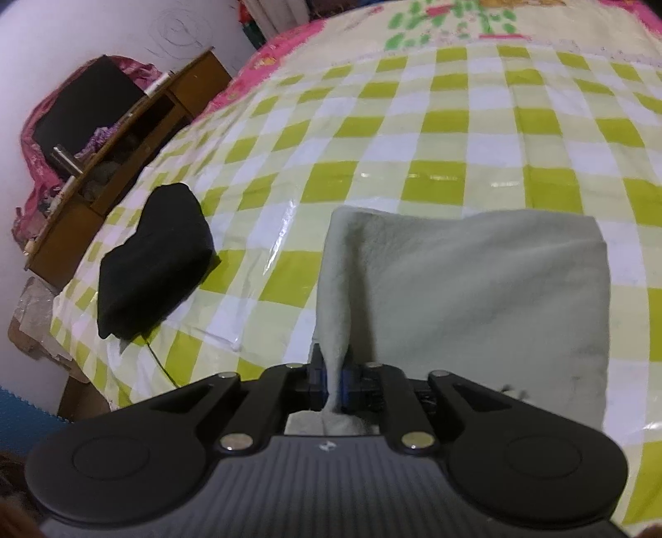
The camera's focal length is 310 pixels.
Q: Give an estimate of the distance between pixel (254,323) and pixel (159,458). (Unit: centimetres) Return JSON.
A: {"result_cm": 23}
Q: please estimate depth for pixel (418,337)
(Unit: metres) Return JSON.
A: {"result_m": 0.17}
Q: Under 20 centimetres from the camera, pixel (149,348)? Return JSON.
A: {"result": false}
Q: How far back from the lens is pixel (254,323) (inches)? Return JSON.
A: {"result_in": 11}
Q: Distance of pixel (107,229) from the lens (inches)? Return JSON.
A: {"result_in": 26}
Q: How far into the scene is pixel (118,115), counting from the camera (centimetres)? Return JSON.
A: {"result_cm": 119}
